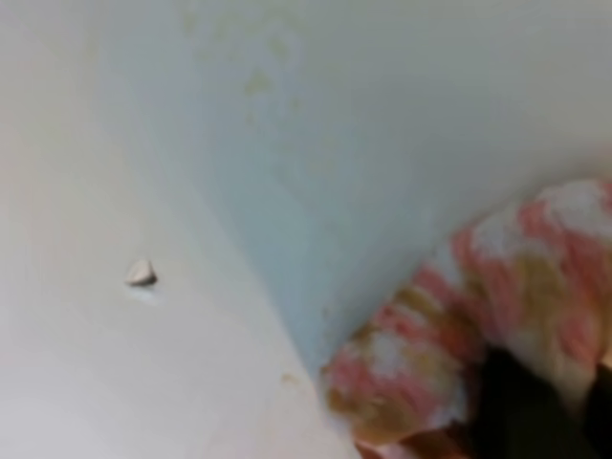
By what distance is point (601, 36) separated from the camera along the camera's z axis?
0.107m

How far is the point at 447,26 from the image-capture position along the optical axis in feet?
0.352
